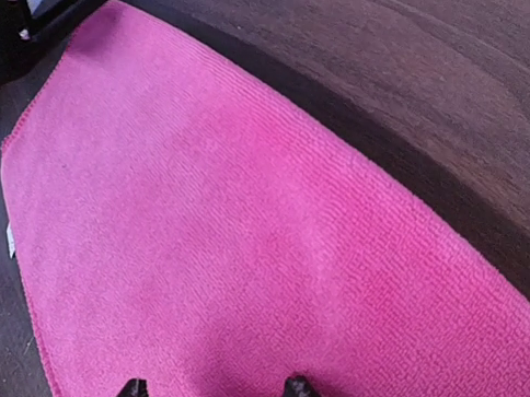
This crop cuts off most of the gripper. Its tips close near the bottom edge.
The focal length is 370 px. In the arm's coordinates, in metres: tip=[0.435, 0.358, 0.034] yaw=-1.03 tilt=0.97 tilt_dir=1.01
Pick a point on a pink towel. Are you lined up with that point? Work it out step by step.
Pink towel: pixel (214, 250)
Spot straight below the gripper: (233, 392)
Offset right in the picture ≈ -0.006 m
Offset up in the picture ≈ 0.044 m
Picture right, in the arm's axes = (cos(yaw), sin(yaw)) = (cos(-1.03), sin(-1.03)) = (0.515, -0.857)
Picture up, in the arm's axes = (-sin(yaw), cos(yaw)) = (0.857, 0.515)
Move = offset right * picture right + offset up * picture up = -0.006 * (0.515, -0.857) + 0.044 * (0.857, 0.515) = (0.035, 0.028) m
Target = tip + move = (0.435, 0.358) + (0.035, 0.028) = (0.470, 0.386) m
Length of the move = sqrt(0.035^2 + 0.028^2) = 0.045 m
Lined up (within 0.02 m)? 0.045 >= 0.02, so no
